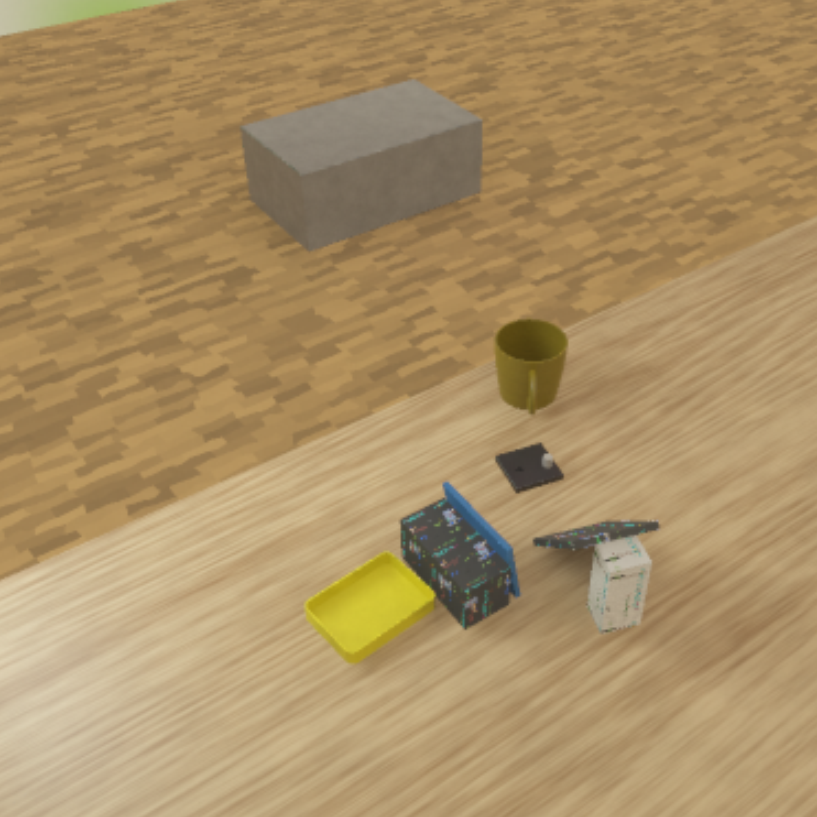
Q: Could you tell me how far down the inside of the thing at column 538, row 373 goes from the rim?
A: Around 84 mm
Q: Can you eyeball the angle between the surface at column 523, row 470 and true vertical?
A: Around 89°
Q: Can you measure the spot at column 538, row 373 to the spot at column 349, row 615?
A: Around 403 mm
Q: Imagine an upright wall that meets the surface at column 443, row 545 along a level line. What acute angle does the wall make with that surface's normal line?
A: Around 1°
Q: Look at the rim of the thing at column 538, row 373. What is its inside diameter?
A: Around 91 mm
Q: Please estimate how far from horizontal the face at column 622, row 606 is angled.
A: Around 90°
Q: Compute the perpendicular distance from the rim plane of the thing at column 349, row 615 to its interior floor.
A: Around 17 mm
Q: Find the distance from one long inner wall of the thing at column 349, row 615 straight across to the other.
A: Around 83 mm
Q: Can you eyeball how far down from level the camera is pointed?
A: Around 41°
